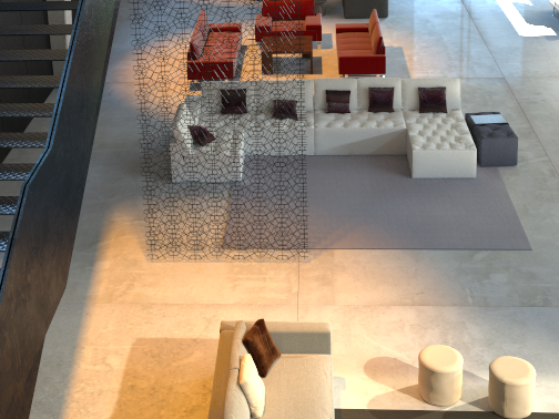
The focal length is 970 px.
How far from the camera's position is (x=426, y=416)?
368 inches

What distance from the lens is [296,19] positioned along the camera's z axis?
18813 millimetres

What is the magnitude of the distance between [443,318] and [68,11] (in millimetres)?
9080

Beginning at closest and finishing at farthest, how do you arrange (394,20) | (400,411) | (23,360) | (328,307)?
(23,360)
(400,411)
(328,307)
(394,20)

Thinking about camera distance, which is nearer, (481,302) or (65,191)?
(65,191)

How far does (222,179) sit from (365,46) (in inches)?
201

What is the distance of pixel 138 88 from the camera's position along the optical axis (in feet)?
55.3

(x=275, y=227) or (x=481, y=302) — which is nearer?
(x=481, y=302)

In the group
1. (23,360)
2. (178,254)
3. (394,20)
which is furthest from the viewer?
(394,20)

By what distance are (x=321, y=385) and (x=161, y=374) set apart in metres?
1.71

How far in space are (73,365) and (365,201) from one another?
181 inches

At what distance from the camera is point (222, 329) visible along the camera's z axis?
31.2 feet

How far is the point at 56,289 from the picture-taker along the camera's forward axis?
7.55 metres

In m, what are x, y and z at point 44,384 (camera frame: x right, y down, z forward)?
(-2.27, 1.65, 9.80)

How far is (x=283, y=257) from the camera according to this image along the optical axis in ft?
38.7

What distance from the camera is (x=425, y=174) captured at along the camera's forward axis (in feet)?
44.3

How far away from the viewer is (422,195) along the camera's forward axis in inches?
515

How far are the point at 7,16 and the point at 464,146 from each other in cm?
690

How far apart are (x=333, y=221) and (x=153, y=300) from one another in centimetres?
268

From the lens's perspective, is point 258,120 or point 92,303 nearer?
point 92,303

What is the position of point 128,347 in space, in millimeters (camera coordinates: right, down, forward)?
(-1546, 1373, 10303)

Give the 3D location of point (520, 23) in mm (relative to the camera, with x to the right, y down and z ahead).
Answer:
(4869, -3713, 19581)

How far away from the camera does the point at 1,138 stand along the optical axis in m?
8.64
